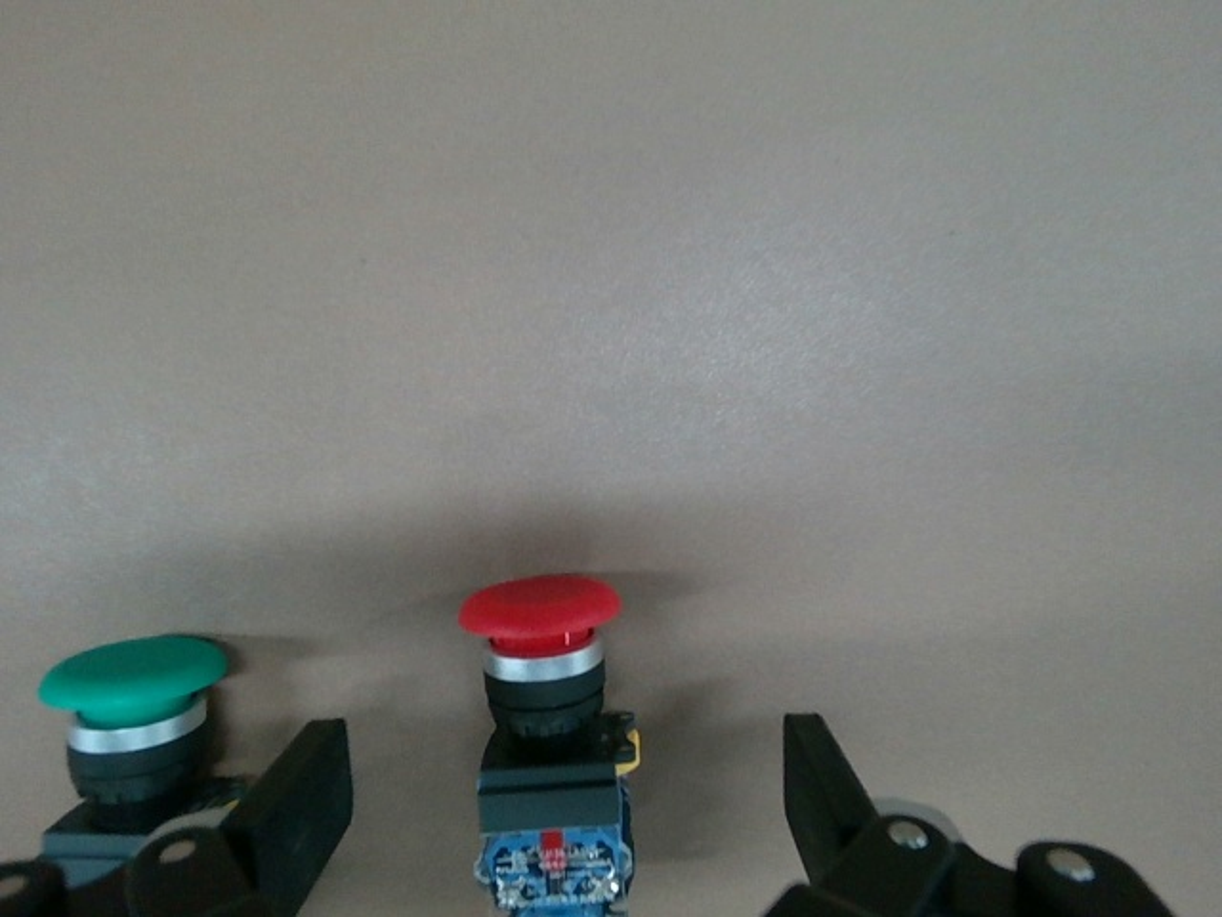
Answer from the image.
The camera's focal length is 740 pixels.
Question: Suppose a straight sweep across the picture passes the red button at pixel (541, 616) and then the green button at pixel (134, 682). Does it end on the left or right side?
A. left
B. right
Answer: A

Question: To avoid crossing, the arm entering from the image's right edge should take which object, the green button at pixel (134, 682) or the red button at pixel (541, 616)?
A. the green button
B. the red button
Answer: B

